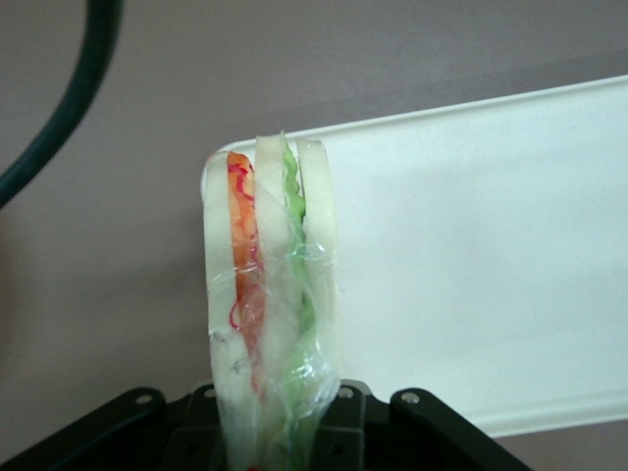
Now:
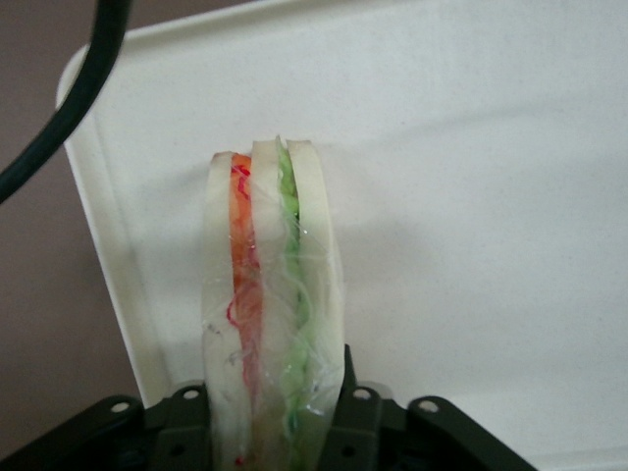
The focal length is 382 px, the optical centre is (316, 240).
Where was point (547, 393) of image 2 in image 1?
[506, 365]
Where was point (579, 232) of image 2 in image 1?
[523, 262]
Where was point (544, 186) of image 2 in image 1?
[501, 234]
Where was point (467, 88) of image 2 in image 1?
[455, 175]
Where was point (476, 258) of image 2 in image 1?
[461, 278]
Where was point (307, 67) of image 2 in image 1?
[359, 159]
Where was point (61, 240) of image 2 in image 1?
[187, 264]
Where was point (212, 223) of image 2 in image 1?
moved
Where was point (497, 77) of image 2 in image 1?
[473, 168]
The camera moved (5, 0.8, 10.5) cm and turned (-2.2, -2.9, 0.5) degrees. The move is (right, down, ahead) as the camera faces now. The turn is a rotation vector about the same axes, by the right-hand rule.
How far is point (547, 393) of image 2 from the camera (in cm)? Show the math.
Match in image 1: (506, 365)
Lens distortion: small
Without the rotation = (506, 365) rotated by (2.2, 2.9, -0.5) degrees = (529, 350)
Disparity in y = 350 − 393 = -43 px
Pixels from centre = 350 − 240 = 110 px
Depth = (focal length × move down − pixels from centre × move ahead) / disparity = (382 × 0.8 − 110 × 10.5) / (-43) = (305.6 − 1155) / (-43) = -849.4 / (-43) = 19.8 cm
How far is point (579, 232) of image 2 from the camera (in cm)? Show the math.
Match in image 1: (523, 262)
Lens distortion: small
Without the rotation = (523, 262) rotated by (2.2, 2.9, -0.5) degrees = (549, 246)
Disparity in x = 549 − 579 = -30 px
Pixels from centre = 549 − 316 = 233 px
Depth = (focal length × move right − pixels from centre × move ahead) / disparity = (382 × 5 − 233 × 10.5) / (-30) = (1910 − 2446.5) / (-30) = -536.5 / (-30) = 17.9 cm
